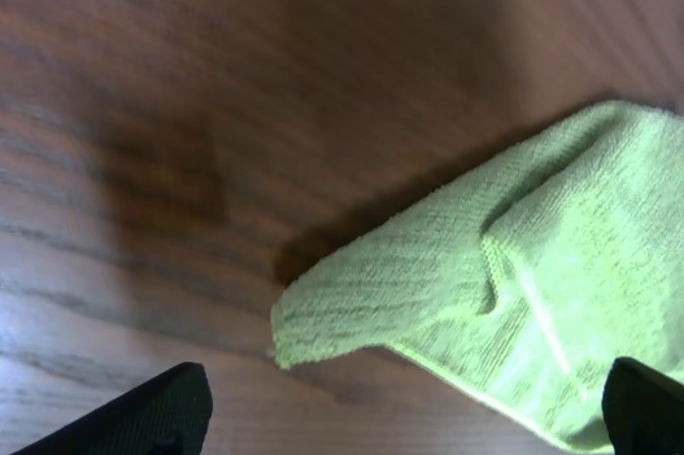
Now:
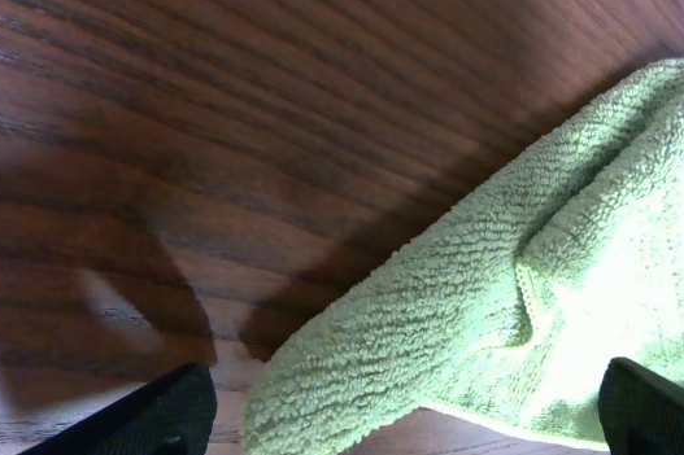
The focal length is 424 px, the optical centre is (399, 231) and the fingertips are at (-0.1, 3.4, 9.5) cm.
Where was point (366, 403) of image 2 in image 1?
[362, 315]
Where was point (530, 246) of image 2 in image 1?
[494, 223]
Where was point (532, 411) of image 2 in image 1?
[499, 384]
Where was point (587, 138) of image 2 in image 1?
[541, 149]
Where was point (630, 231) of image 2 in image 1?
[573, 219]
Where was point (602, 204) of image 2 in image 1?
[549, 194]
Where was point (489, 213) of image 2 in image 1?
[462, 192]
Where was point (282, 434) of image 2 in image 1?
[301, 323]
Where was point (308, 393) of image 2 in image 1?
[321, 297]
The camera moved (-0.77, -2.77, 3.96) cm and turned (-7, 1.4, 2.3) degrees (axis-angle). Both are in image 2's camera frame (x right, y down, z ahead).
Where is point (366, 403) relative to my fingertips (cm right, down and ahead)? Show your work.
Match in image 1: (362, 315)
Lens distortion: small
Corrected for the turn = (362, 315) rotated by (7, -1.4, -2.3) degrees = (355, 264)
Disparity in y = 264 - 403 = -139 px
Pixels from centre = 264 - 231 = 33 px
Depth = (focal length · move down - pixels from centre · move ahead) / disparity = (424 · (-2.77) - 33 · 3.96) / (-139) = (-1174.48 - 130.68) / (-139) = -1305.16 / (-139) = 9.4 cm
Right of the camera = (x - centre x) · depth / focal length = (366 - 399) · 9.4 / 424 = -0.7 cm
Down from the camera = (y - centre y) · depth / focal length = (403 - 231) · 9.4 / 424 = 3.8 cm
Offset = (right, down, depth) - fingertips = (-0.7, 3.8, 9.4) - (-0.1, 3.4, 9.5) = (-0.6, 0.4, -0.1) cm
If I closed now, would that point be between the fingertips? yes
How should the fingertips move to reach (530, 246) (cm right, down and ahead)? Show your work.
Match in image 1: (494, 223)
Lens distortion: small
Corrected for the turn = (494, 223) rotated by (7, -1.4, -2.3) degrees = (483, 167)
Disparity in y = 167 - 246 = -79 px
Pixels from centre = 167 - 231 = -64 px
Depth = (focal length · move down - pixels from centre · move ahead) / disparity = (424 · (-2.77) - (-64) · 3.96) / (-79) = (-1174.48 - (-253.44)) / (-79) = -921.04 / (-79) = 11.7 cm
Right of the camera = (x - centre x) · depth / focal length = (530 - 399) · 11.7 / 424 = 3.6 cm
Down from the camera = (y - centre y) · depth / focal length = (246 - 231) · 11.7 / 424 = 0.4 cm
Offset = (right, down, depth) - fingertips = (3.6, 0.4, 11.7) - (-0.1, 3.4, 9.5) = (3.7, -3.0, 2.2) cm
If I closed now, would that point be between the fingertips? no
